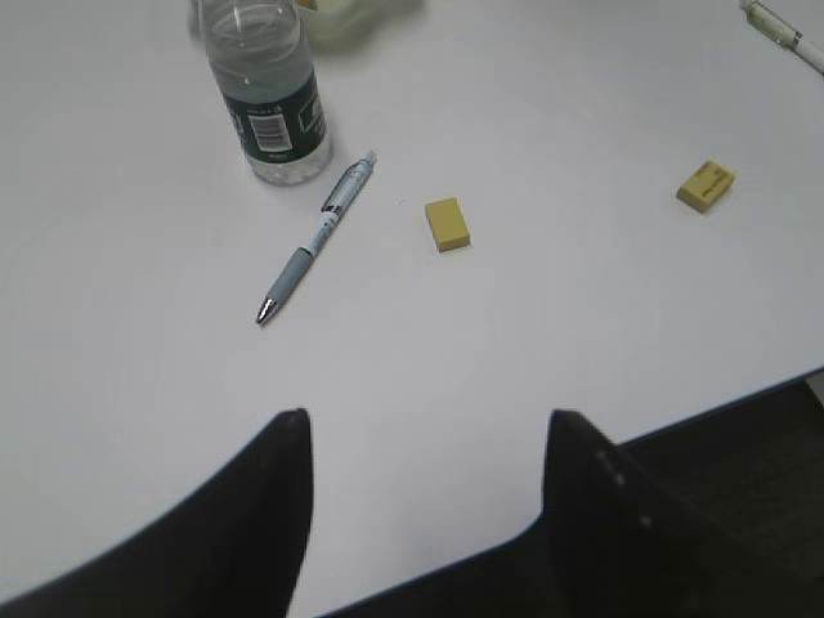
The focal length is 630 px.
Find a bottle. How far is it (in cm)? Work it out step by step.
Location: (255, 41)
Edge pixels: (224, 99), (313, 71)
Apparent size = sqrt((313 - 224)^2 + (99 - 71)^2) = 93 px
Real size ≈ 5.6 cm
Distance = focal length * real size / apparent size = 630 * 5.6 / 93 = 37.9 cm
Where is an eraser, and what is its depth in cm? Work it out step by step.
Location: (444, 215)
Edge pixels: (431, 230), (464, 219)
Apparent size = sqrt((464 - 431)^2 + (230 - 219)^2) = 35 px
Real size ≈ 2.2 cm
Distance = focal length * real size / apparent size = 630 * 2.2 / 35 = 39.6 cm
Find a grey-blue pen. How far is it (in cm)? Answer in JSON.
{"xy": [358, 173], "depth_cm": 43.5}
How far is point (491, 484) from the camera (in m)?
0.33
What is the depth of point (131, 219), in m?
0.43
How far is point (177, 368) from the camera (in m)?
0.37
